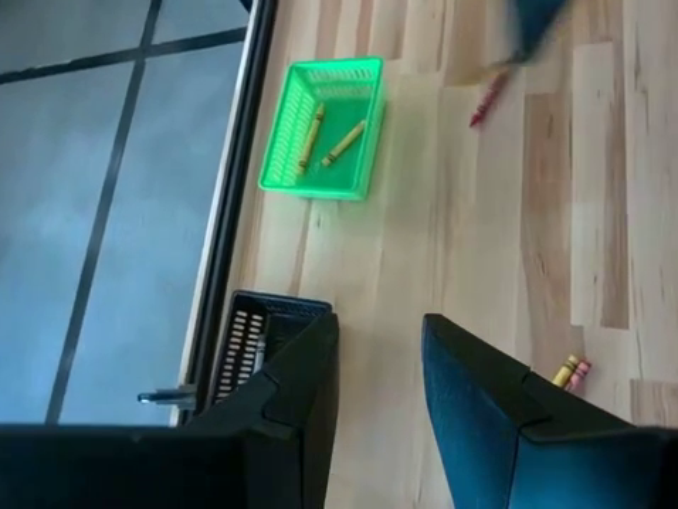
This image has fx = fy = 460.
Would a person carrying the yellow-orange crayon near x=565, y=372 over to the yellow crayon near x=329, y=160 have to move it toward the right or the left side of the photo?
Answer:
left
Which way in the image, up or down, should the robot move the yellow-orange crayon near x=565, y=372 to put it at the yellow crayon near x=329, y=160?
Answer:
up
